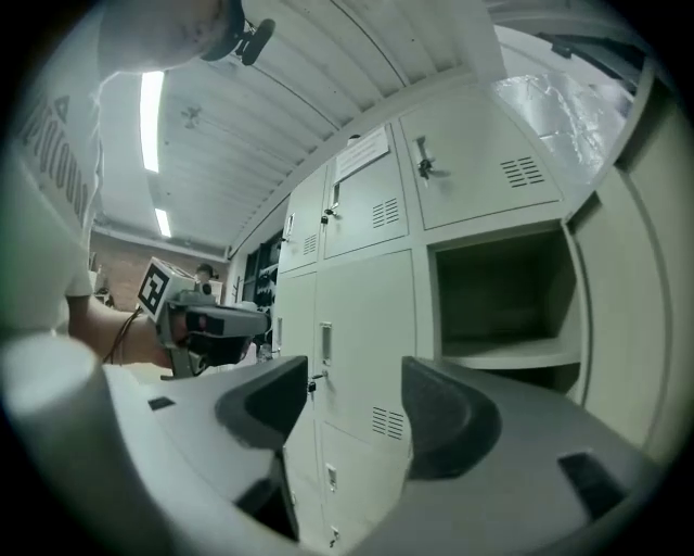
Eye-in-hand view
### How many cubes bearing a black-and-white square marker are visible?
One.

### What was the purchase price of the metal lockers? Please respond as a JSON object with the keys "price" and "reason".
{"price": null, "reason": "The purchase price cannot be determined from the photo."}

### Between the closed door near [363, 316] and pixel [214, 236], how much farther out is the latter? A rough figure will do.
~3051 millimetres.

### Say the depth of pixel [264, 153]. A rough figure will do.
~1483 millimetres.

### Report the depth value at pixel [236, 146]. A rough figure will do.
~1303 millimetres.

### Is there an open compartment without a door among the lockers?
Yes, there is.

